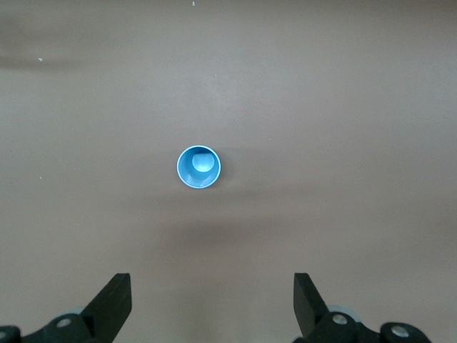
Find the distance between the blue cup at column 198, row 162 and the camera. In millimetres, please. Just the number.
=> 583
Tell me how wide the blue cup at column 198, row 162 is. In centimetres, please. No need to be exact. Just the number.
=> 9
